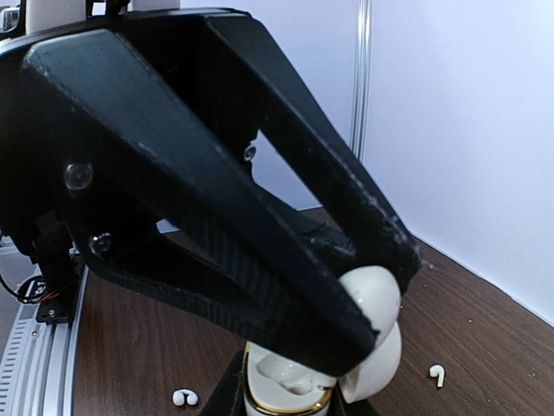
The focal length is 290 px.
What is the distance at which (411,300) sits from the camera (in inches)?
17.39

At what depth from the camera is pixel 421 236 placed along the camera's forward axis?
0.655 metres

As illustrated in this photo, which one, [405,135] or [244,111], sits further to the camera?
[405,135]

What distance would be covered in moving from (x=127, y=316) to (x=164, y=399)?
161 millimetres

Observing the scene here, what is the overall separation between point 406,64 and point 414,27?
0.324 ft

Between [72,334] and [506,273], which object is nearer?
[72,334]

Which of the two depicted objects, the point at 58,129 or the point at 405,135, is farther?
the point at 405,135

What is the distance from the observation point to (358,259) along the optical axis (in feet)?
0.197

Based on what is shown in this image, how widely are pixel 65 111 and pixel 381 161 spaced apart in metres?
0.797

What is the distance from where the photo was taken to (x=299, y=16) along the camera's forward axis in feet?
2.063

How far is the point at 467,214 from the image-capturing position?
1.744ft

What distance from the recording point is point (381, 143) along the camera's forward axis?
75.1 cm

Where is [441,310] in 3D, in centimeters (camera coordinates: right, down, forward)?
(26.2, 17.1, 41.2)

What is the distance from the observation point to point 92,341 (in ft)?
1.067

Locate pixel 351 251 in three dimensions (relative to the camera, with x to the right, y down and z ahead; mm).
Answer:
(15, 10, 62)

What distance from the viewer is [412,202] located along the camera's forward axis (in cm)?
67.5

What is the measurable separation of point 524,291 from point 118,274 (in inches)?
24.68

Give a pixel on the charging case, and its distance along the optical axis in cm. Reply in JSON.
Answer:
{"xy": [286, 386], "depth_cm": 5.8}
